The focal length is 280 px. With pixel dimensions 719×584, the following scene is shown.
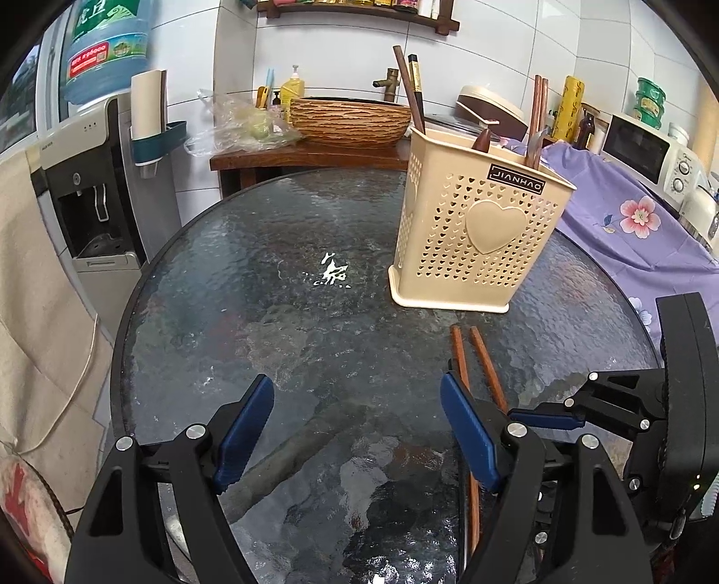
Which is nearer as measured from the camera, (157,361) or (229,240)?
(157,361)

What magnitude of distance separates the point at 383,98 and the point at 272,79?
45.1 centimetres

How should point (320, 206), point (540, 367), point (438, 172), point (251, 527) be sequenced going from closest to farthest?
point (251, 527) < point (438, 172) < point (540, 367) < point (320, 206)

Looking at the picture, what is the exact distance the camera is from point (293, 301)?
0.841ft

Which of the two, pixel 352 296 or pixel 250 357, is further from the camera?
pixel 352 296

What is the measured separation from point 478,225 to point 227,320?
0.748 ft

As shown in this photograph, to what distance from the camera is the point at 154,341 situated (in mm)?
198

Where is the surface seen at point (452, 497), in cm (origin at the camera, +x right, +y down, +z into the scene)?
(6.2, 13.0, 14.2)

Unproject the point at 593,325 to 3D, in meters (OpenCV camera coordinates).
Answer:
(0.327, 0.032, 0.280)

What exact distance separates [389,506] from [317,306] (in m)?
0.180

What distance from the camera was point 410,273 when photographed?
9.37 inches

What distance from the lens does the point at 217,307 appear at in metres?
0.238

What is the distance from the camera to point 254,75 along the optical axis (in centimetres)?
75.0

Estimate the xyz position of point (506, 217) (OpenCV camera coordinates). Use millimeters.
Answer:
(117, -67, 190)

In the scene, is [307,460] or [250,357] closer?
[307,460]

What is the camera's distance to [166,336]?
0.204m

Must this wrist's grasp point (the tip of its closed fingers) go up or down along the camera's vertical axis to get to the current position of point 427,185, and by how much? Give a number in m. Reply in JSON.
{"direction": "up", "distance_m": 0.117}

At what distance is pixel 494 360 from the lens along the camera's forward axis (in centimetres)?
22.9

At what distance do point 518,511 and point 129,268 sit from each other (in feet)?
2.772

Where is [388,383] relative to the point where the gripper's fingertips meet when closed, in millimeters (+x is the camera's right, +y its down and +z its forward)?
(22, 27, 74)

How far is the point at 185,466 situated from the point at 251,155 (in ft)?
2.481

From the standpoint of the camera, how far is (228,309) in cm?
23.8

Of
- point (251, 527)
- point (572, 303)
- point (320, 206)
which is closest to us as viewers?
point (251, 527)

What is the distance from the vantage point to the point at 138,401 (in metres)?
0.156

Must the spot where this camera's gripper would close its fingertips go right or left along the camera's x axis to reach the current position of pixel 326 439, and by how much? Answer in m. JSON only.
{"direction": "left", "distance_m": 0.022}

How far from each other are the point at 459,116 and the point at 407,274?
0.957 meters

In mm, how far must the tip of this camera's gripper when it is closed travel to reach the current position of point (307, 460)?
79
